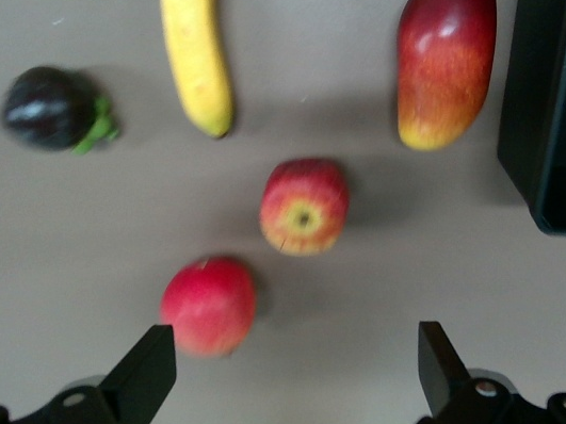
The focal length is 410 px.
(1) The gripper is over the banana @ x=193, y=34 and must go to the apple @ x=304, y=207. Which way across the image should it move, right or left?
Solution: right
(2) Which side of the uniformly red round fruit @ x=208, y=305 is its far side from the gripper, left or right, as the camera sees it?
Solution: left
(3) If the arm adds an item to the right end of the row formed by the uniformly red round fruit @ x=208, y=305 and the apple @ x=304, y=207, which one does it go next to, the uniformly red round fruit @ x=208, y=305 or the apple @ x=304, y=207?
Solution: the apple
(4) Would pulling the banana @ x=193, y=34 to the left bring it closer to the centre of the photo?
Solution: no
